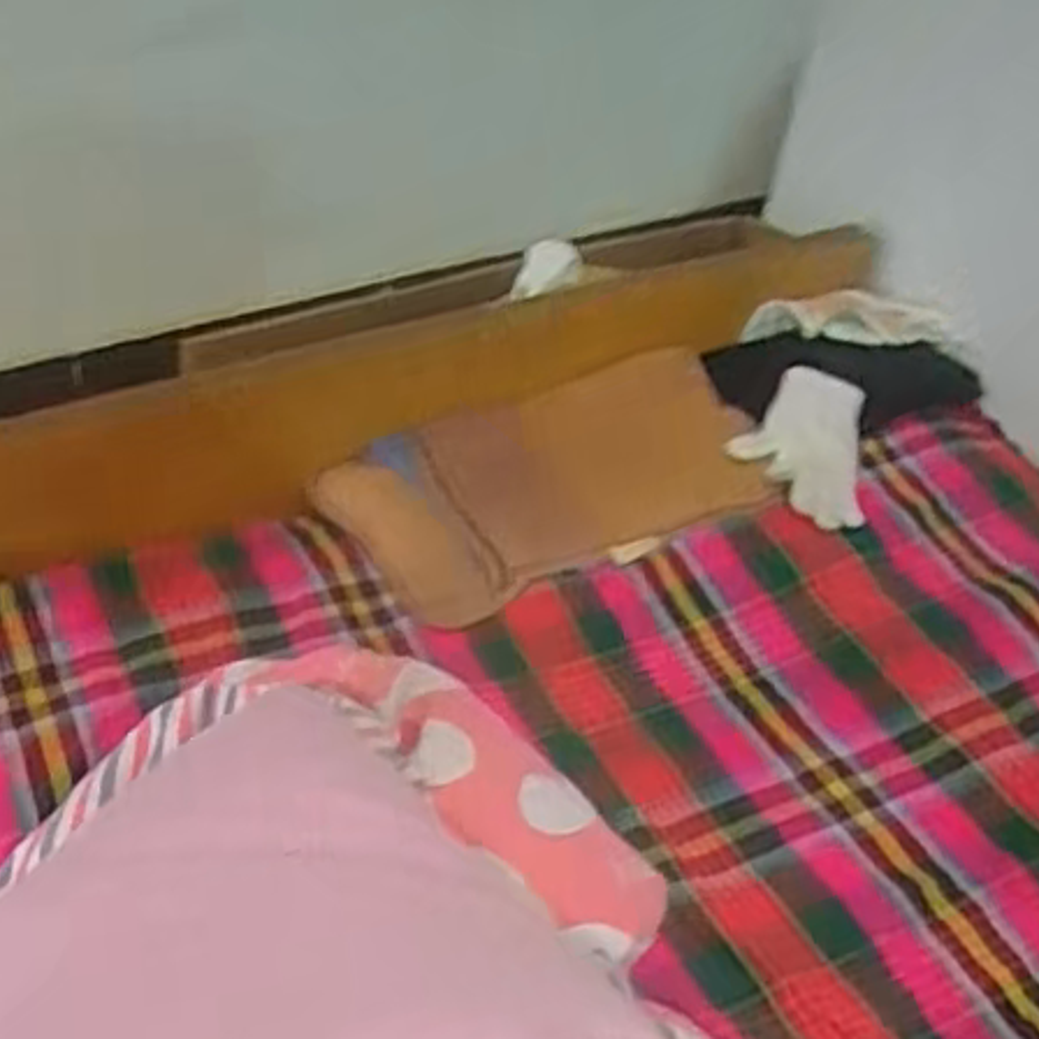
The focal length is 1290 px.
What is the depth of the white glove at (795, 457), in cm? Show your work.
Opposite edges: (819, 370), (819, 527)
Physical span ≈ 15.7 cm
Span in pixels = 527 - 370 = 157 px
Distance = focal length * physical span / span in pixels = 1290 * 15.7 / 157 = 129.0 cm
